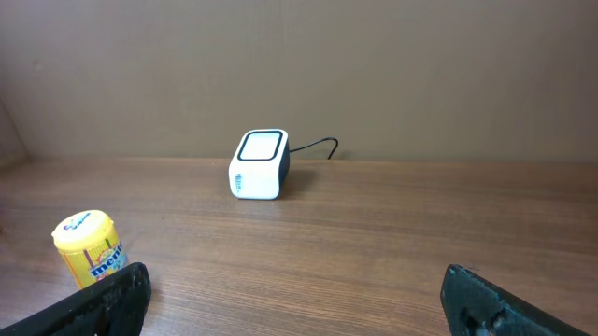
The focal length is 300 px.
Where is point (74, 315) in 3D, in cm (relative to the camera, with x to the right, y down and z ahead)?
(-4.8, 3.2, 6.4)

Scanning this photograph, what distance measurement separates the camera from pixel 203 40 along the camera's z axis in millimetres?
625

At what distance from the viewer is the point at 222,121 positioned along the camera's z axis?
2.290 ft

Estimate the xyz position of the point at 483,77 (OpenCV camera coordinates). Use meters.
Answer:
(0.327, -0.158, 0.525)

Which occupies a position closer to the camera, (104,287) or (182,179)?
(104,287)

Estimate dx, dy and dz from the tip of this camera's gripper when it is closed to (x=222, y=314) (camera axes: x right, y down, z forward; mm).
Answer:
(-77, 119, 220)

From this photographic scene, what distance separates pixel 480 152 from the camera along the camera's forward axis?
580mm

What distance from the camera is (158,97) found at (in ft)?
2.336

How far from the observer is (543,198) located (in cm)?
44.2

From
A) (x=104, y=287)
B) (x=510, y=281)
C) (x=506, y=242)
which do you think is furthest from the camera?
(x=506, y=242)

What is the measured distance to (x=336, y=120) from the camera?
0.627 m

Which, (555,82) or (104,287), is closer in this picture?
(104,287)

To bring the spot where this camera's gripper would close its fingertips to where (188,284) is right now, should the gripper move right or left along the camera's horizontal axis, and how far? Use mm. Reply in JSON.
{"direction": "left", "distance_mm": 128}

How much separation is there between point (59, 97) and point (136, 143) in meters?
0.236

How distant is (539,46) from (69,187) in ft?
3.082

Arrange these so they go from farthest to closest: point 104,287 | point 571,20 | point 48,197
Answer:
point 48,197
point 571,20
point 104,287

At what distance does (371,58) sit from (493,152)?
0.293 metres

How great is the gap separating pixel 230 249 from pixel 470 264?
294mm

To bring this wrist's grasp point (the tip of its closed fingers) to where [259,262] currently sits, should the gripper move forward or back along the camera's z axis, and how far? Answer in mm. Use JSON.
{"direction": "forward", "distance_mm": 285}

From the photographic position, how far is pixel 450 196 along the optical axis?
472 mm

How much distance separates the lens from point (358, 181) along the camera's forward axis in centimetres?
54.7

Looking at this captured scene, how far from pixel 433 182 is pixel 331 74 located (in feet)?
0.903

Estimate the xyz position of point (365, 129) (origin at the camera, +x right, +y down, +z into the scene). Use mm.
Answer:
(142, -78, 620)

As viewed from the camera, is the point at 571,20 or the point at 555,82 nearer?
the point at 571,20

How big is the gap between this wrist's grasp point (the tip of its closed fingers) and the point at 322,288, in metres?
0.260

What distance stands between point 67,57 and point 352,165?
0.726 meters

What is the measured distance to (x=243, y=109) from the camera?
2.199 feet
